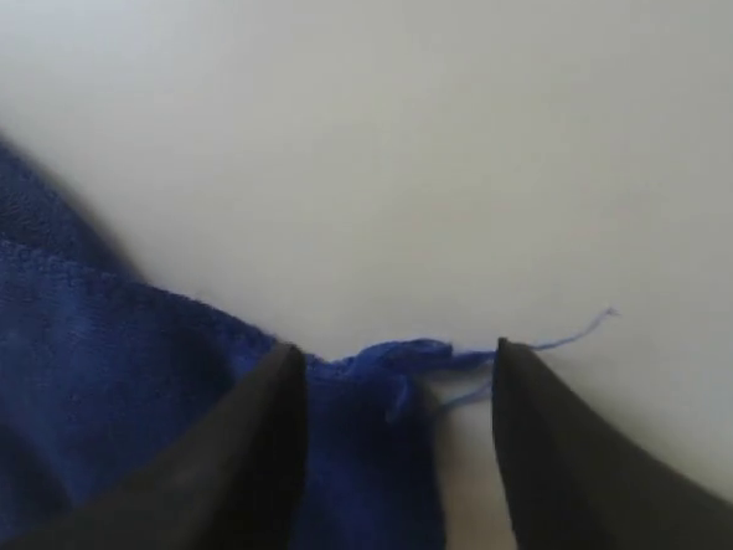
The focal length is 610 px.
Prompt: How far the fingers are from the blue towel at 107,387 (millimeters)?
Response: 69 millimeters

